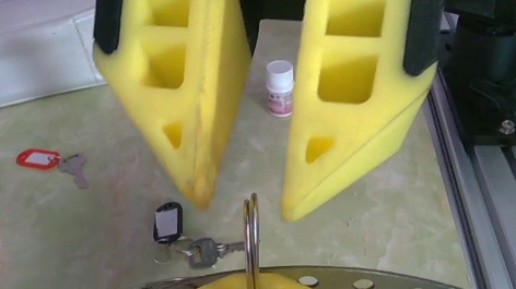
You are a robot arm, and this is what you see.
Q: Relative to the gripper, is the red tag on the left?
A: Yes
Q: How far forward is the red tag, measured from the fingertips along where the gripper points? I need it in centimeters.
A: 28.2 cm
